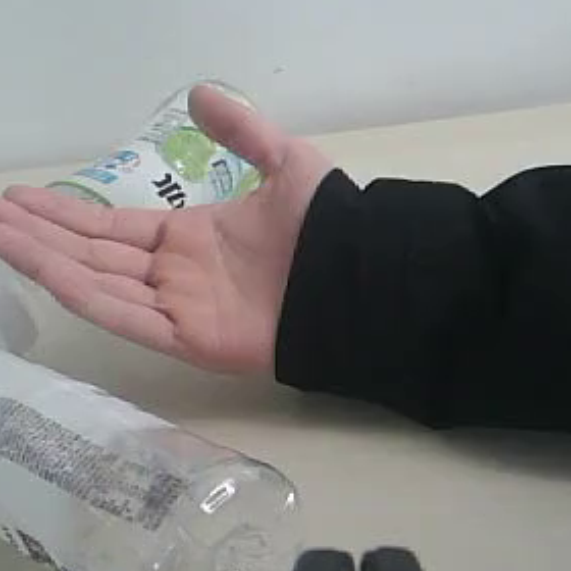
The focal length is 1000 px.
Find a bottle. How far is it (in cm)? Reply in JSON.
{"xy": [162, 521], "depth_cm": 29.4}
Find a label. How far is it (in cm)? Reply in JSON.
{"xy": [43, 455], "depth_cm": 32.9}
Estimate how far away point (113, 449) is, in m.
0.32
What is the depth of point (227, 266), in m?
0.40
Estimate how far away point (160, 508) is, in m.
0.30
